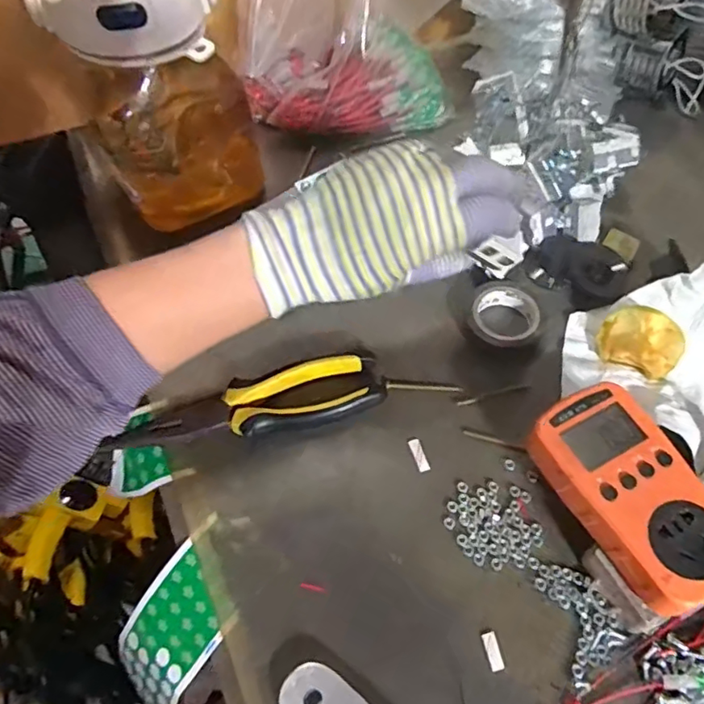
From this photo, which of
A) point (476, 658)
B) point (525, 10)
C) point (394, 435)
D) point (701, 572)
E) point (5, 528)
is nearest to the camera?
point (701, 572)

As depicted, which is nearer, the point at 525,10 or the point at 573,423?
the point at 573,423

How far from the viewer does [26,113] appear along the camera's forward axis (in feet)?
2.015

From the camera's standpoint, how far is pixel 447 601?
1.067 ft

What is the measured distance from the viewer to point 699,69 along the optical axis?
48.0cm

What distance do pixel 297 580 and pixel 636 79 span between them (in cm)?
51.6

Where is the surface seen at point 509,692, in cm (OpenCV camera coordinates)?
(9.0, 19.4, 29.7)

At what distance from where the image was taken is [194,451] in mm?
384

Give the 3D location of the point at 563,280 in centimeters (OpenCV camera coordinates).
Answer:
(17.5, -5.8, 44.5)

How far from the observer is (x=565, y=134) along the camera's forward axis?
435 millimetres

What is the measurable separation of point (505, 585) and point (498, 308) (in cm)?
21.4

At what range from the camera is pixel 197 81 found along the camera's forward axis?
0.474 meters

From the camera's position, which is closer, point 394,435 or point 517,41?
point 394,435

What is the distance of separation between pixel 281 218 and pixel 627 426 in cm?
23.3

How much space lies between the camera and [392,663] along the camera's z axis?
1.018ft

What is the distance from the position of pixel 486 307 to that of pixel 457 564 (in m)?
0.202

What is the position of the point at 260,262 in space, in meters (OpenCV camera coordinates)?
(-0.048, -0.048, 0.317)

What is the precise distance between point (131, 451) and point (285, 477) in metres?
0.109

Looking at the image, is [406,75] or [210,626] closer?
[210,626]

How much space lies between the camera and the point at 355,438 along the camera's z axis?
0.379 metres

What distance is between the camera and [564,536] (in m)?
0.341

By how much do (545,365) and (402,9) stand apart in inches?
14.14

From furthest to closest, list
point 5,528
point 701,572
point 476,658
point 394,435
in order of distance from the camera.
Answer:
point 5,528, point 394,435, point 476,658, point 701,572
